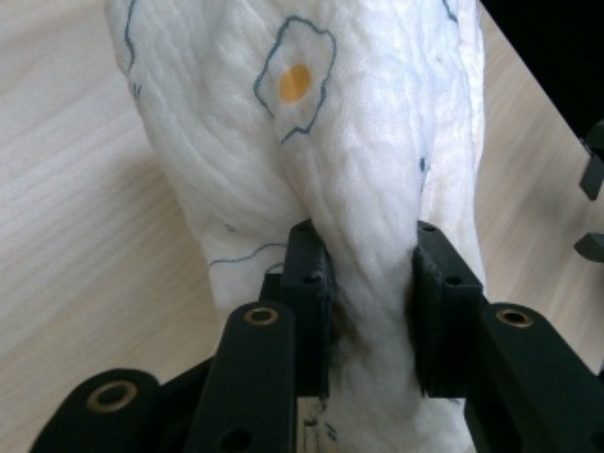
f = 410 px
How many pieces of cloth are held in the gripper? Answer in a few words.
Just one
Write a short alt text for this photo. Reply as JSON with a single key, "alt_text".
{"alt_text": "A black gripper holding a crinkled white cloth with printed drawings above a light wooden surface."}
Tell me the distance from the viewpoint to the white cloth near (323, 159). I need it in centimetres.
About 8.7 cm
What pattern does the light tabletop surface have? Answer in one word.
Woodgrain
